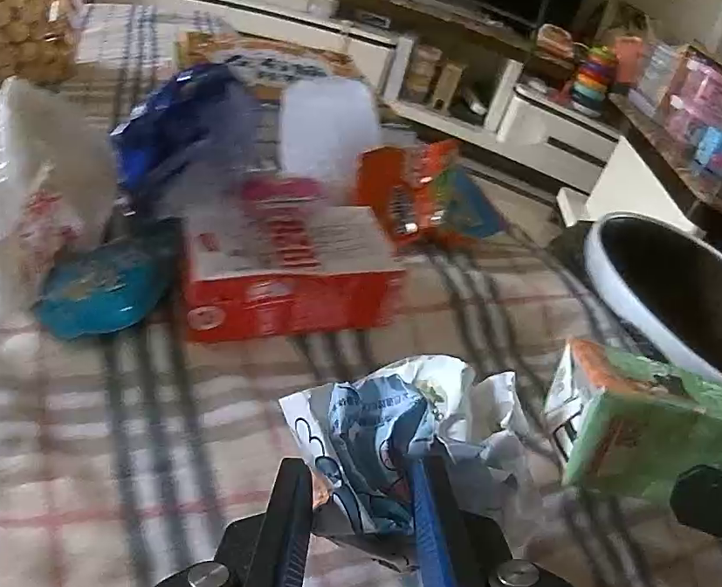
Q: Depth-wise, the point at (51, 62) or the crumpled white-and-blue wrapper near (398, 429): which comes first?
A: crumpled white-and-blue wrapper near (398, 429)
Q: What's the z-distance of the biscuit jar near (31, 1) from the camera? Report lengths in mm.
A: 301
Q: What's the z-distance of the red-and-white box near (293, 272) from the camera? Report lengths in mm.
A: 201
Q: Camera-wise, the blue bag near (180, 132) or the point at (622, 182), which is closer?
A: blue bag near (180, 132)
Q: camera distance: the white plastic bag near (49, 193) less than the orange packet near (400, 189)?
A: Yep.
Q: Estimate, in the real 3D scene, the distance from the red-and-white box near (293, 272) to the point at (3, 5). Report lengths in mm.
A: 330
Q: Find the real distance, not the image one, between the point at (244, 572) and the biscuit jar near (31, 1). Report lengths in mm.
A: 413
